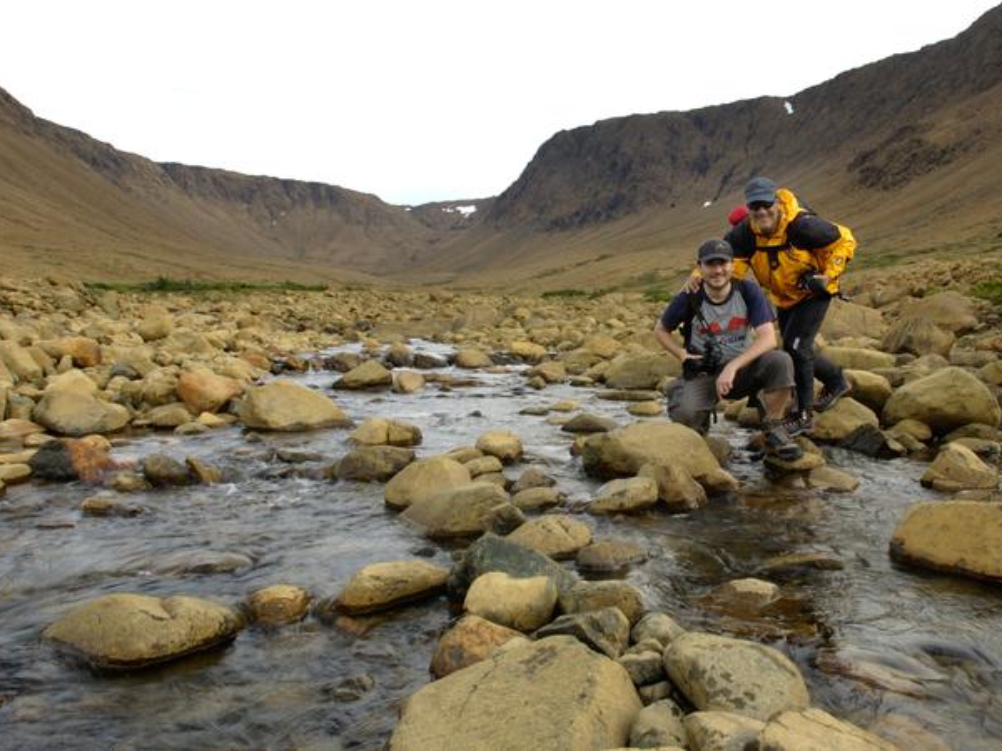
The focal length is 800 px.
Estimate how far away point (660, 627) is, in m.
4.340
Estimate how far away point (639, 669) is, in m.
3.936
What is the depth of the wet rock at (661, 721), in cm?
339.5
